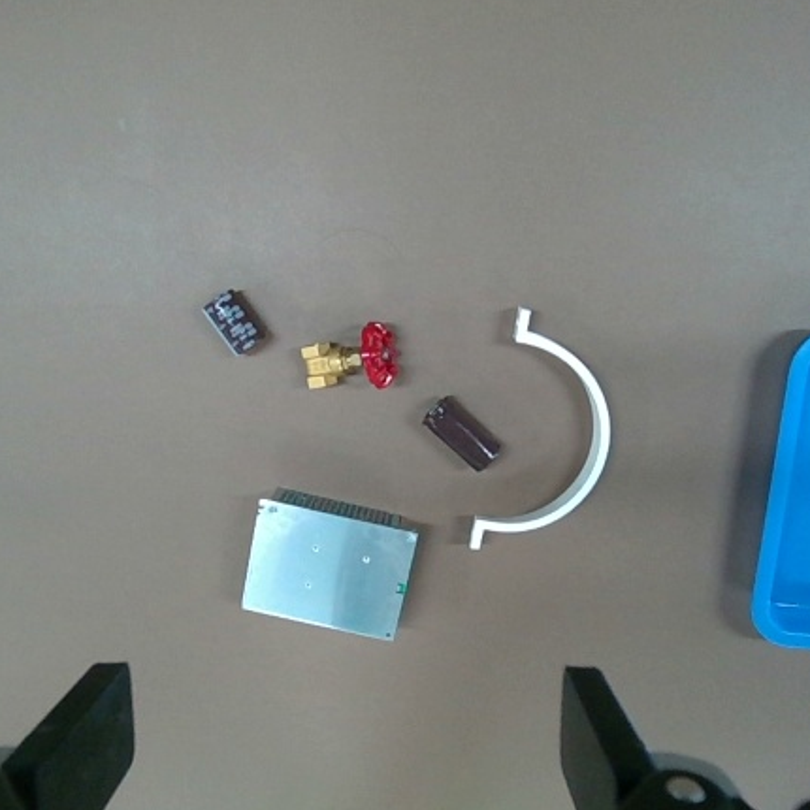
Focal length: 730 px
the grey metal box located at column 330, row 562 horizontal offset from tool tip: Left: 4.0 cm.
depth of the grey metal box located at column 330, row 562: 59.2 cm.
TCP correction for the small dark block located at column 447, row 421: Right: 5.3 cm and up: 3.3 cm.
the red valve located at column 379, row 351 from fingertips, gripper axes: Right: 0.0 cm, up: 8.7 cm and forward: 39.7 cm.
fingertips to the white curved clip located at column 547, row 515 along approach axis: 42.4 cm.
fingertip plane to the small dark block located at column 447, row 421: 41.8 cm.
